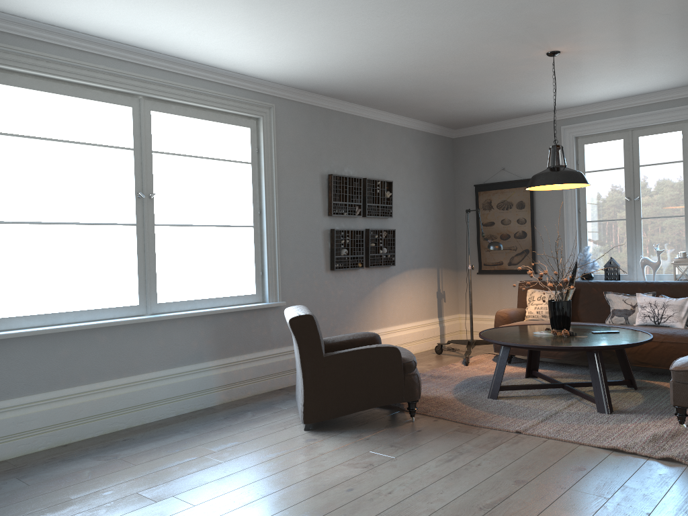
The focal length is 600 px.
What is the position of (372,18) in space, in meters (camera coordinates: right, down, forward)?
(0.19, -1.56, 3.94)

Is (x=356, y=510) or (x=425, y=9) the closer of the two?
(x=356, y=510)

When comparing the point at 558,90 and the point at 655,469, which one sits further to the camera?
the point at 558,90

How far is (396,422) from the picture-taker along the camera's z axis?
4145 mm

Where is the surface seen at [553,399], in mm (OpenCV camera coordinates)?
(1618, 1120, 4592)

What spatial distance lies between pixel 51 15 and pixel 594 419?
4.39 metres

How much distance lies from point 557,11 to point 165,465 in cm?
376

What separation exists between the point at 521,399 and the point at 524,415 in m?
0.46

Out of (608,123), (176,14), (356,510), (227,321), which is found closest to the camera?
(356,510)

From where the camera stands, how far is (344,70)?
5.05m

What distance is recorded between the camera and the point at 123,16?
3.77 metres

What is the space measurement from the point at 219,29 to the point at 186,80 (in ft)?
2.69

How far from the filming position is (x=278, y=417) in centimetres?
439

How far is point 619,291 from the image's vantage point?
5878 millimetres

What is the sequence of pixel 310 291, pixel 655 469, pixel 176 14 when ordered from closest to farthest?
1. pixel 655 469
2. pixel 176 14
3. pixel 310 291

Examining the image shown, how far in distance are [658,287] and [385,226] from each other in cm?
277

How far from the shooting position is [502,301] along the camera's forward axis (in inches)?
290

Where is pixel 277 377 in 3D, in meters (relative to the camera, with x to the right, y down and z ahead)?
(-0.60, 1.10, 5.33)

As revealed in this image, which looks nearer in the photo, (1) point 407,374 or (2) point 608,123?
(1) point 407,374

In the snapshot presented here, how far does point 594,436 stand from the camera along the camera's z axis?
12.0 ft

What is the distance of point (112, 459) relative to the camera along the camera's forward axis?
3573mm

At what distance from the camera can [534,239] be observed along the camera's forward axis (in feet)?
23.1

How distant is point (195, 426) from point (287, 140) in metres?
2.69
